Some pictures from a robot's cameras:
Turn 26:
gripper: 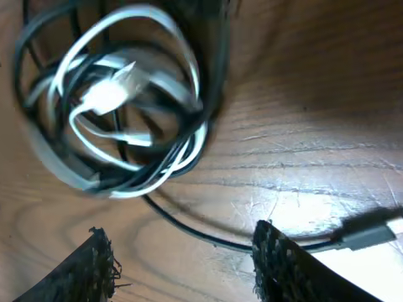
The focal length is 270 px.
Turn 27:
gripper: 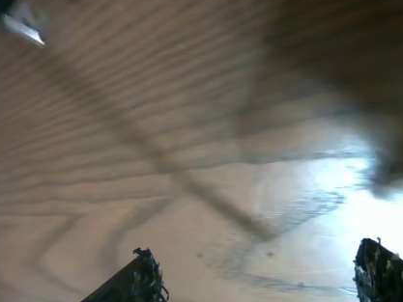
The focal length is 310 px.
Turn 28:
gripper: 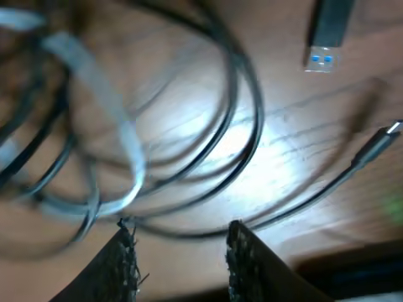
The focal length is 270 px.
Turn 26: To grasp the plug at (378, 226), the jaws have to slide right.
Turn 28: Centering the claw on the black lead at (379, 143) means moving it 5 inches right and 0 inches up.
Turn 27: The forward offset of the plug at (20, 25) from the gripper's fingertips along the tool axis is 3 inches.
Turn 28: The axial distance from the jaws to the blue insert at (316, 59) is 3 inches.
